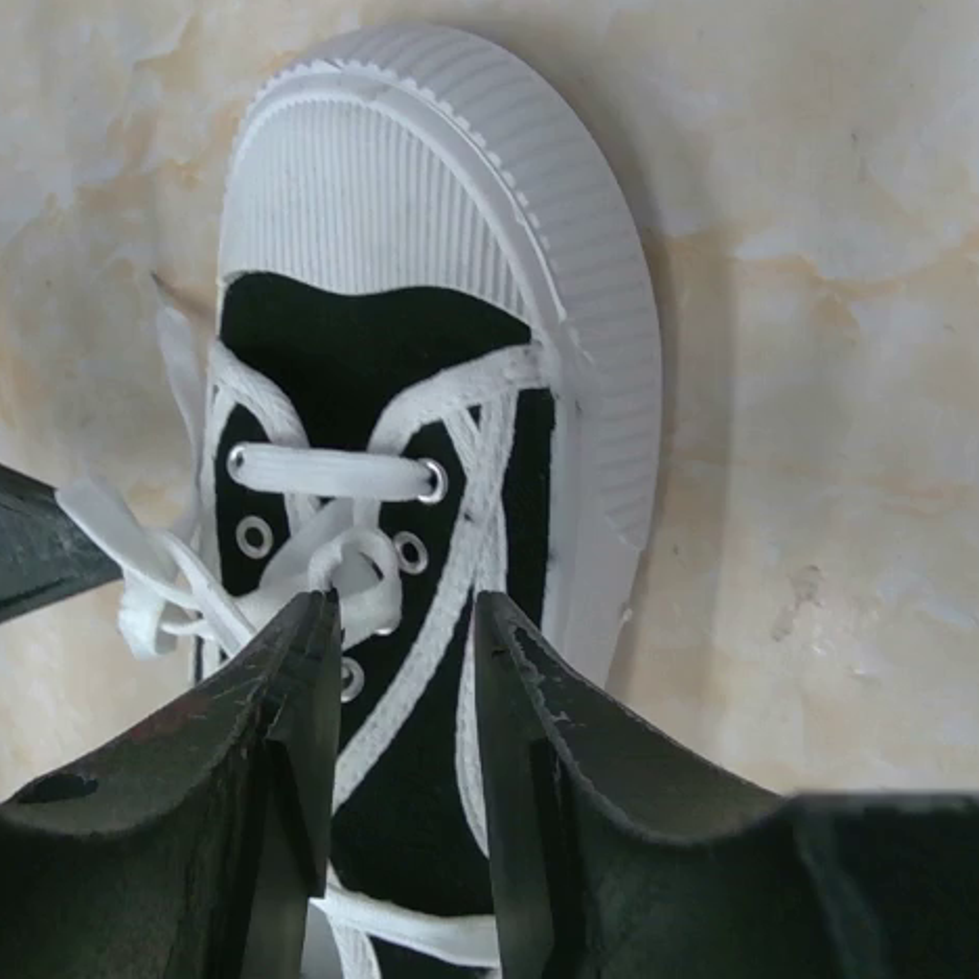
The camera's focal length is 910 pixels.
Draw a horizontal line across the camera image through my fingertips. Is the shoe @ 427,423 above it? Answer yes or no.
Yes
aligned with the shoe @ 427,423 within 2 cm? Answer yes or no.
Yes
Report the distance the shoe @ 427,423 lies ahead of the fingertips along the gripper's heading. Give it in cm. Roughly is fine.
4 cm
